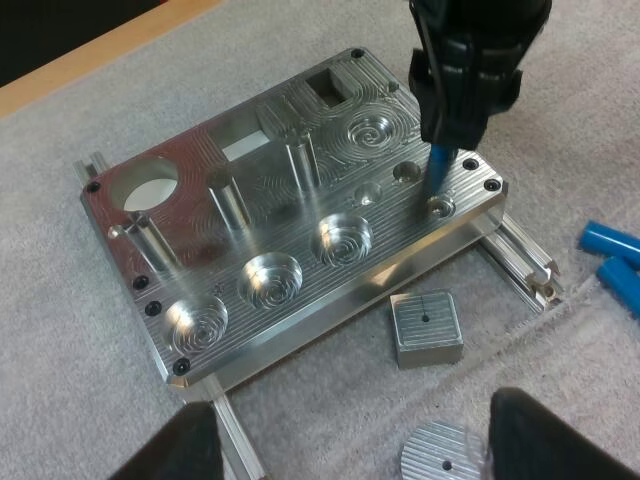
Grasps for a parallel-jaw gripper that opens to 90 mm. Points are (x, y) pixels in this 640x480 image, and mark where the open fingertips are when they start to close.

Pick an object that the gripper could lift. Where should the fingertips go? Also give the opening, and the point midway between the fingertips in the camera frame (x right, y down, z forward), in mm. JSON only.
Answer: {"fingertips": [[203, 212], [262, 204]], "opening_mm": 39, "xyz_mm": [-64, -27, 390]}

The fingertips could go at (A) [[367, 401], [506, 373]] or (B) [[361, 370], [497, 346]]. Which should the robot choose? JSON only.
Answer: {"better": "B", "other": "misses"}

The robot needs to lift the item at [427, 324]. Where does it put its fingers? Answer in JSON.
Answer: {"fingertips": [[364, 362], [491, 336]]}

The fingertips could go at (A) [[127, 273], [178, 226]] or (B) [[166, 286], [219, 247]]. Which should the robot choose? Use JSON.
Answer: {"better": "A", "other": "misses"}

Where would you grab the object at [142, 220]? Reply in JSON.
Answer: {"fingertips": [[127, 267], [182, 232]]}

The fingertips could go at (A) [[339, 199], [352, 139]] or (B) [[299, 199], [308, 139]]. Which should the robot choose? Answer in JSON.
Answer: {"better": "B", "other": "misses"}

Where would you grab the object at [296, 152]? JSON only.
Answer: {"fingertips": [[264, 171], [343, 163]]}

